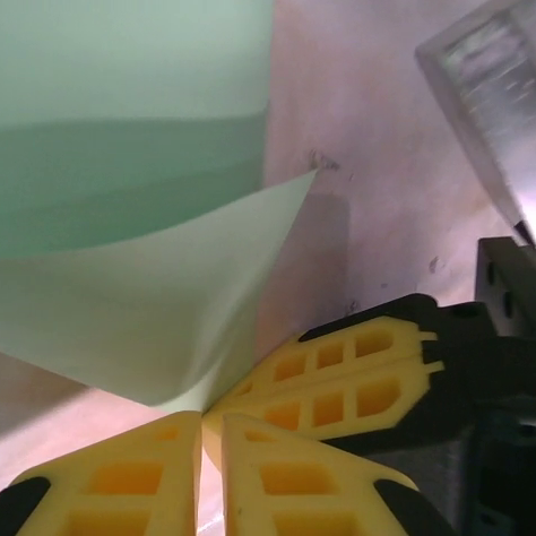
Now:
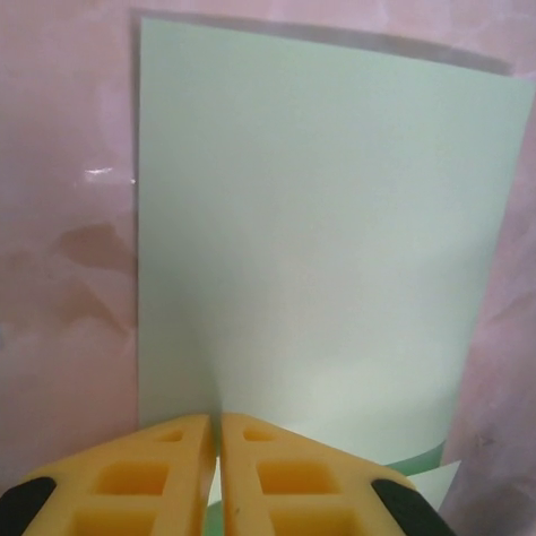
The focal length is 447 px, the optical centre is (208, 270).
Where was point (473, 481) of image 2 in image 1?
[317, 218]
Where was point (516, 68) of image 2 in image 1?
out of view
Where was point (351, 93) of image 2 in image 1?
out of view
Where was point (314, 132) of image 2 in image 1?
out of view
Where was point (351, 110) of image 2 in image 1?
out of view
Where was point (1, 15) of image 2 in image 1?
out of view
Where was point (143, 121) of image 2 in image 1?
out of view
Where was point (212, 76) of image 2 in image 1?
out of view
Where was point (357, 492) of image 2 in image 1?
on the gripper
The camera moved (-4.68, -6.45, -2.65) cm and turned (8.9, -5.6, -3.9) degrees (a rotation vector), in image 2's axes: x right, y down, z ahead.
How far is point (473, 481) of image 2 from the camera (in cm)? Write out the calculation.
Match in image 1: (317, 218)
Lens distortion: small
With the camera's turn undone = (317, 218) rotated by (-8.9, 5.6, 3.9) degrees = (365, 296)
Parallax in y = 296 - 481 = -185 px
Pixels from centre = 296 - 270 = 26 px
Depth = (focal length * move down - pixels from centre * move ahead) / parallax = (447 * (-6.45) - 26 * (-2.65)) / (-185) = (-2883.15 - (-68.9)) / (-185) = -2814.25 / (-185) = 15.2 cm
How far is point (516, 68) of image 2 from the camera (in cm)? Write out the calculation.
Match in image 1: out of view, so can't triangulate
Depth ~ 11.1 cm
